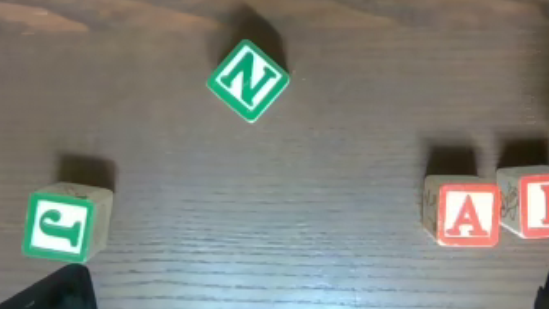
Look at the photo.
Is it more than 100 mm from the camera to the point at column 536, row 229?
yes
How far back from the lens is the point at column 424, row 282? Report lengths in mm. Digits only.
288
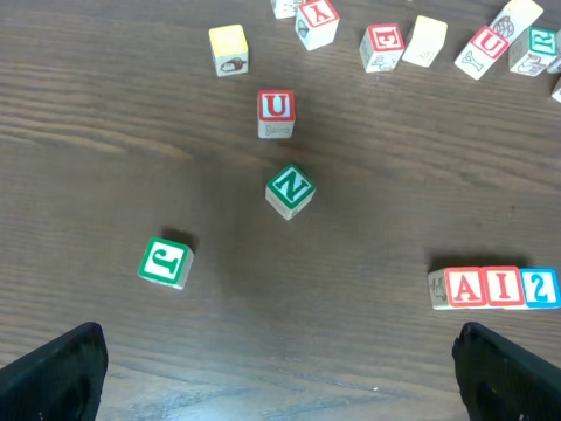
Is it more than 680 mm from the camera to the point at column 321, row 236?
no
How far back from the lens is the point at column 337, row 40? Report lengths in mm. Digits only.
382
